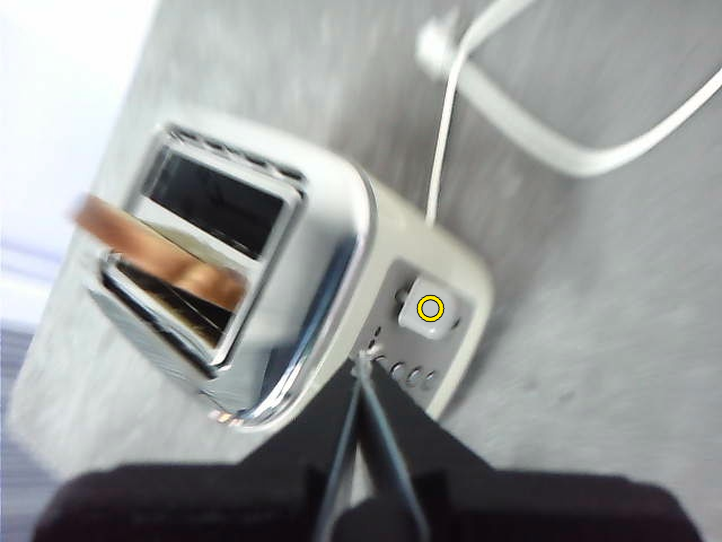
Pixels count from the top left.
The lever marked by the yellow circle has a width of 2.9 cm.
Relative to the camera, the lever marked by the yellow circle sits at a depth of 25.0 cm.
